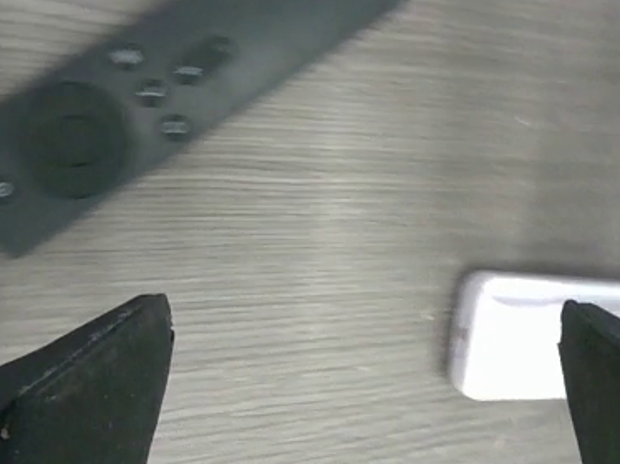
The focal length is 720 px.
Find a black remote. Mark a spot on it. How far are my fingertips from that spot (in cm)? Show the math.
Where the fingertips would meet: pixel (361, 319), depth ≈ 14.9 cm
Black remote: pixel (42, 154), depth ≈ 19.4 cm
Ahead = object depth - fingertip depth = 19.4 - 14.9 = 4.5 cm
Right of the fingertips ≈ -8.8 cm
Down from the fingertips ≈ -3.9 cm
Distance = sqrt(ahead^2 + right^2 + down^2) = sqrt(4.5^2 + (-8.8)^2 + (-3.9)^2) = 10.6 cm
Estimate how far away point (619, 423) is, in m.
0.12
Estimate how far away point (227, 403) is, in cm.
24.3
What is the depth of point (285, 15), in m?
0.22
